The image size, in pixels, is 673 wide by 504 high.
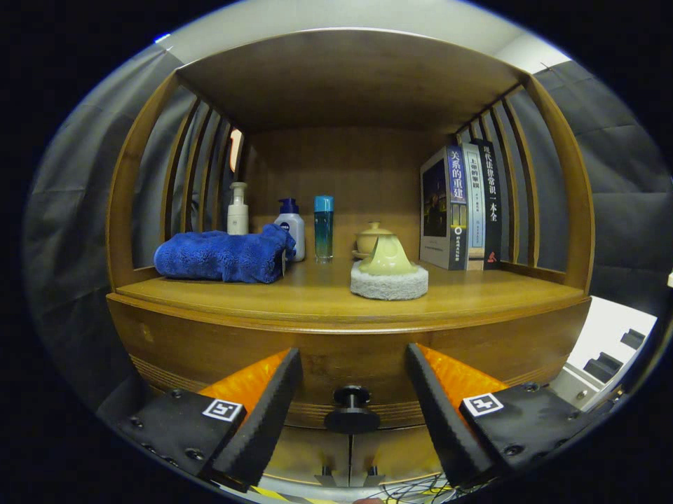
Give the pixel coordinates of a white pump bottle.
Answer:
(291, 225)

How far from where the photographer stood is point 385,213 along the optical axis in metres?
0.507

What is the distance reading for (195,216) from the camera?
1.112 ft

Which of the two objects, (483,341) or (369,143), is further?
(369,143)

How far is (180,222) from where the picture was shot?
11.84 inches

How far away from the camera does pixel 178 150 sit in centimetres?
25.8

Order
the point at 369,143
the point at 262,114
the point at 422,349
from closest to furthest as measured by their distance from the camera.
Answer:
the point at 422,349 < the point at 262,114 < the point at 369,143

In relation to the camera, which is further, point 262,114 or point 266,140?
point 266,140

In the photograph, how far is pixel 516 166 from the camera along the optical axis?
0.268 metres

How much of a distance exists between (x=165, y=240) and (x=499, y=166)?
0.560 metres

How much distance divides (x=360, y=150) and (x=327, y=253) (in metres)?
0.290

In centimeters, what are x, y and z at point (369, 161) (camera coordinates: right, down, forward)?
(7.4, -24.5, 49.5)

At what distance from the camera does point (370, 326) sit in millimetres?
147

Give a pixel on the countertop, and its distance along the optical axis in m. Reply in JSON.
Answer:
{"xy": [317, 298], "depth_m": 0.196}

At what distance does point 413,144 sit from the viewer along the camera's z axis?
19.07 inches

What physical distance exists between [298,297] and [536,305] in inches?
8.77

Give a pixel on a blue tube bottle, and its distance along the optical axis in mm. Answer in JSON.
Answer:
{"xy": [323, 228], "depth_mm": 441}

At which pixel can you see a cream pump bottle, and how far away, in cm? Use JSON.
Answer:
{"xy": [238, 211], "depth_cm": 43.2}

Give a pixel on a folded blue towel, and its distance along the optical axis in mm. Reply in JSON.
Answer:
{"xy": [223, 255], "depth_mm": 228}

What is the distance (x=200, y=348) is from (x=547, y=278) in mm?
410

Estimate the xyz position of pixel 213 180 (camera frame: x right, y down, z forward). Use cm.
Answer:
(-24.2, -16.3, 38.3)

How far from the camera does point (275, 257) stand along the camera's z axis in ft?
0.817
